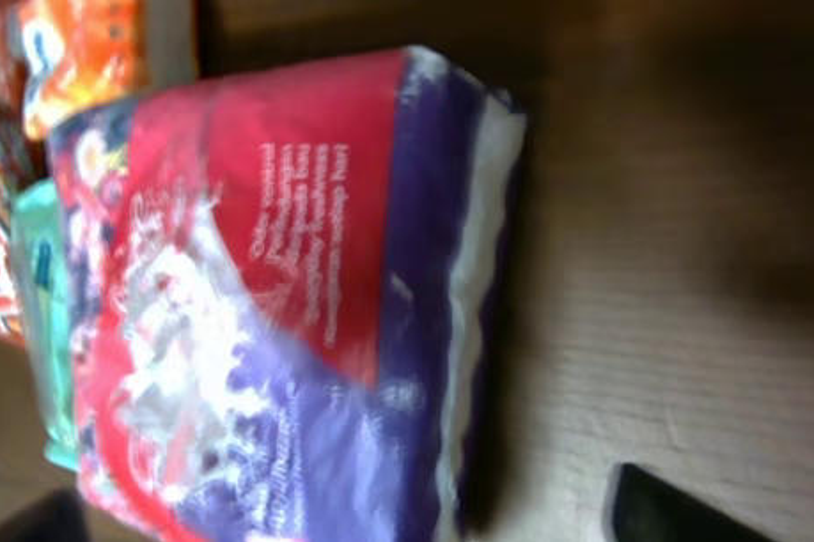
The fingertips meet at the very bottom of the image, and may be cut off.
Q1. Tell me the along-axis distance from the gripper's tips to the purple patterned pack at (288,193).
A1. 3.3 cm

Q2. Does the direction the gripper faces take it within 3 cm of the purple patterned pack?
A2. No

